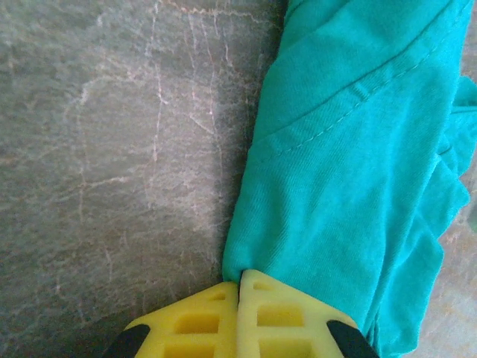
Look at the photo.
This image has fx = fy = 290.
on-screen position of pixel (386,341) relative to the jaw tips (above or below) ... below
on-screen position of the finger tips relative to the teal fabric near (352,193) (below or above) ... below
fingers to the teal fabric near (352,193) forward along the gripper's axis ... 1.4 centimeters
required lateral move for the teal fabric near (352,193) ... right
